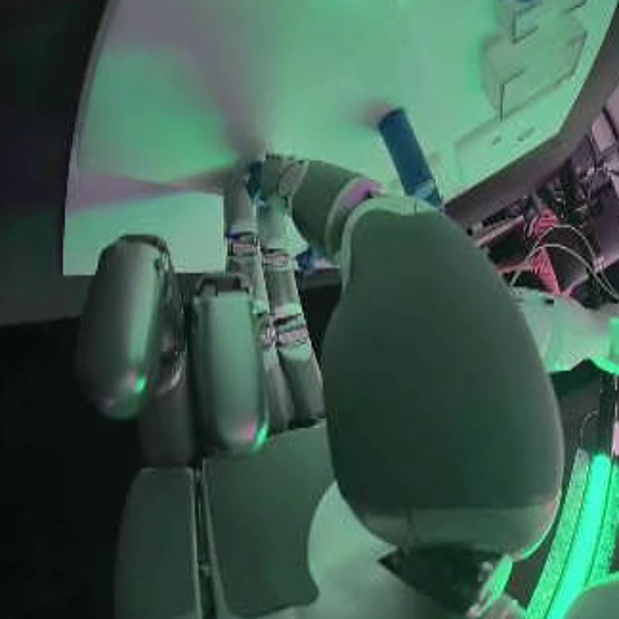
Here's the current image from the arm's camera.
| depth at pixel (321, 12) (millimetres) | 64 |
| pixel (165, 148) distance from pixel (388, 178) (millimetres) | 168 |
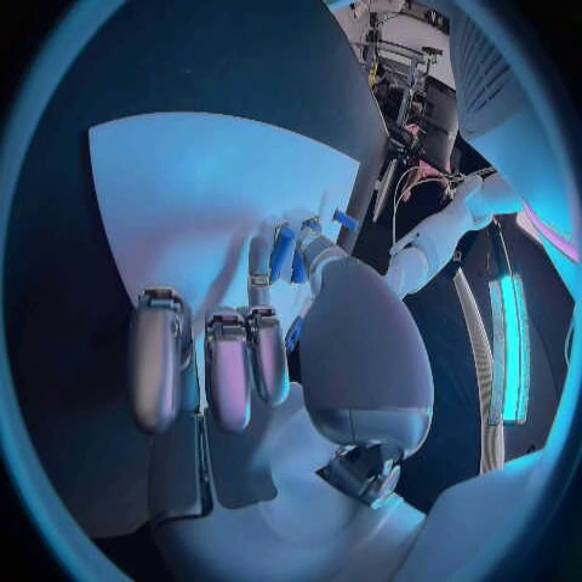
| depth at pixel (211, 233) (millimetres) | 101 |
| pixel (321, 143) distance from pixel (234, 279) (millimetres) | 154 |
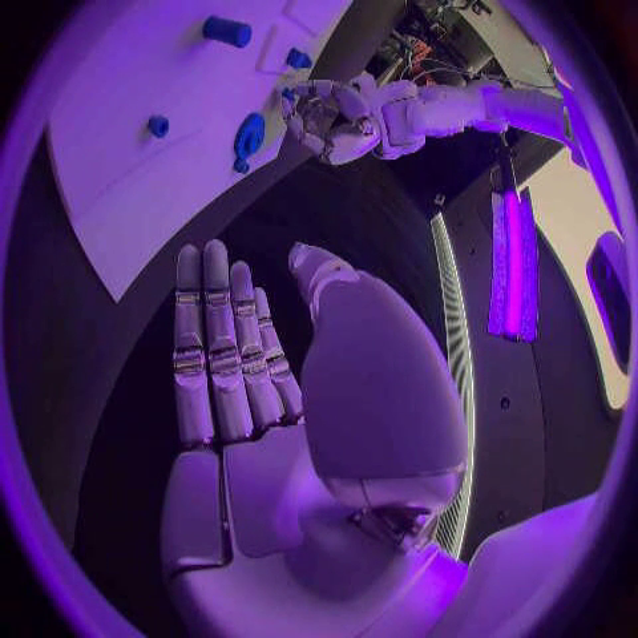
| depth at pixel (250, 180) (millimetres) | 320 |
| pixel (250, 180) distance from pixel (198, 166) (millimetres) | 182 |
